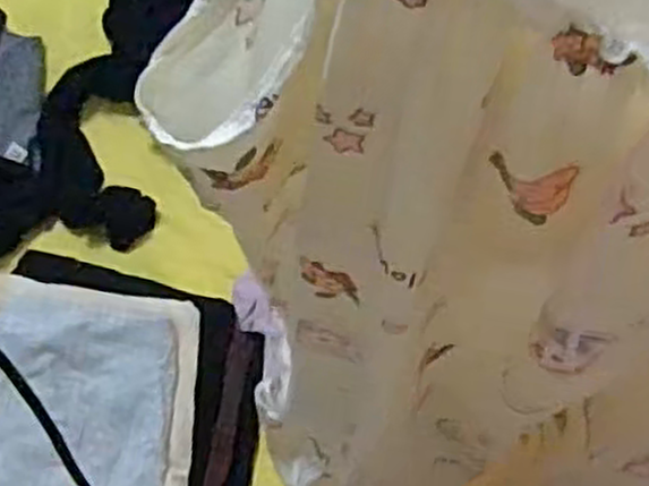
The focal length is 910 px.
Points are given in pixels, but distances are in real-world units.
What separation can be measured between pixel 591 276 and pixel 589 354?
4.9cm

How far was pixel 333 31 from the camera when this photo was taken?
0.903ft

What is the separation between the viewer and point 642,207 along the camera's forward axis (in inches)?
11.22

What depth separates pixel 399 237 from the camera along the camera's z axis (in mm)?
331

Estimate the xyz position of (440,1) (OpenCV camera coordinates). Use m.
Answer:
(0.031, -0.064, 0.245)

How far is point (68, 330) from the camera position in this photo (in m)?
0.884

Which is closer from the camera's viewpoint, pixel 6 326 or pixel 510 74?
pixel 510 74

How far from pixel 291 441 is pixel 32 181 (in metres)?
0.453

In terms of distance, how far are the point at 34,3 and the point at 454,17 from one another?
1.090 metres

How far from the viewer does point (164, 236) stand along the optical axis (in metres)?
1.080

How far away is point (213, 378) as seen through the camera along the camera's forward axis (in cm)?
94.2

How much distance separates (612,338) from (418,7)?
0.172 meters

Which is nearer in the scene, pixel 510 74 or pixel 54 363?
pixel 510 74

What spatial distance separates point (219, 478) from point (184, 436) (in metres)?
0.061

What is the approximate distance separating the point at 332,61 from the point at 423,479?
53.9 cm

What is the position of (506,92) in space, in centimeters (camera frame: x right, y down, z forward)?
(5.5, -4.5, 27.7)

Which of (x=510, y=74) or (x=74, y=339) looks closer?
(x=510, y=74)

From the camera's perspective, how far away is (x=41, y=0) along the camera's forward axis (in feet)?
4.044

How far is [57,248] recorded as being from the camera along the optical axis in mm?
1045

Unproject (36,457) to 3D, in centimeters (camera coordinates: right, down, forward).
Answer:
(-26.3, 19.6, 82.1)

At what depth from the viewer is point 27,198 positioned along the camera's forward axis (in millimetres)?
1068
